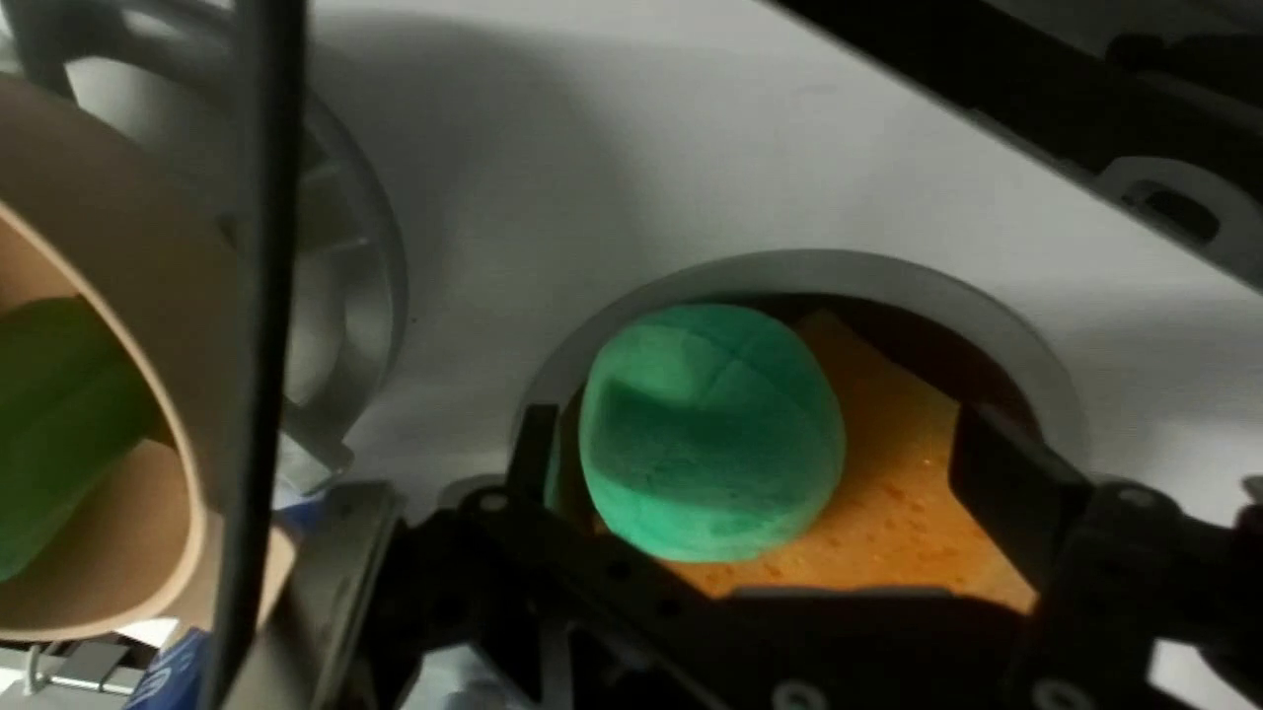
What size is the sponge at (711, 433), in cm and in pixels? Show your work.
Physical span ≈ 6.2 cm
Edge pixels: (579, 433), (844, 433)
Apparent span = 844 - 579 = 265 px
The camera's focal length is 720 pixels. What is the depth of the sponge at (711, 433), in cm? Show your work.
Distance = focal length × physical span / apparent span = 720 × 6.2 / 265 = 16.8 cm
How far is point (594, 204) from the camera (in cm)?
17.8
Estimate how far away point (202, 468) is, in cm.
12.8
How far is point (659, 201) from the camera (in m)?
0.176
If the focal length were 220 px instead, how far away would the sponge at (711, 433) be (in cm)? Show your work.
Distance = focal length × physical span / apparent span = 220 × 6.2 / 265 = 5.1 cm
